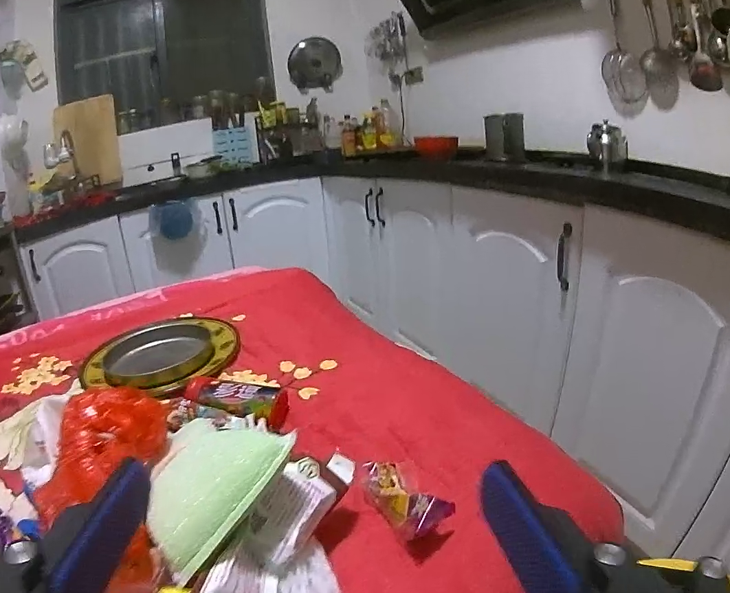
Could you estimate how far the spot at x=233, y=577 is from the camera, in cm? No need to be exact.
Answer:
15
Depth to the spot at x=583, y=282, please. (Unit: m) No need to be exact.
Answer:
0.70
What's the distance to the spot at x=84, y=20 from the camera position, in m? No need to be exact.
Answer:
1.56
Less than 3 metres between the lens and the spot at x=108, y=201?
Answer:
yes
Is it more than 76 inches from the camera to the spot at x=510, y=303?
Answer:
no
